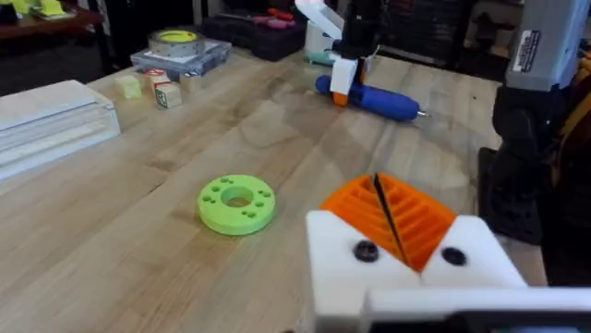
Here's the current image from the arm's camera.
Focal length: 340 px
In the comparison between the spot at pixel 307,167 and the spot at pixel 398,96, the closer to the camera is the spot at pixel 307,167.
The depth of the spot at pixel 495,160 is eighteen inches.
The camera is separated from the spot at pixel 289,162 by nineteen inches.
